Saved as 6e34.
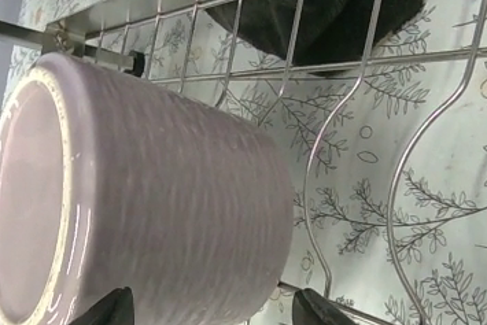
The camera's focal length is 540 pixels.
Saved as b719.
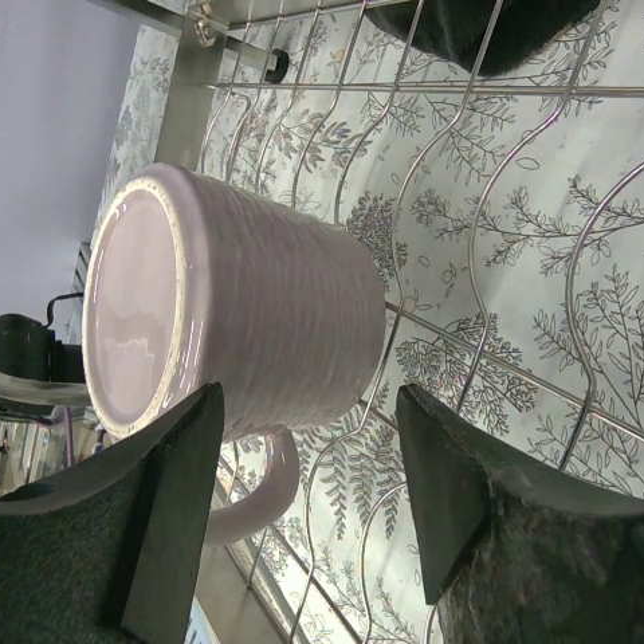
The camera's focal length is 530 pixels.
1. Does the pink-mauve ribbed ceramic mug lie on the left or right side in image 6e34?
left
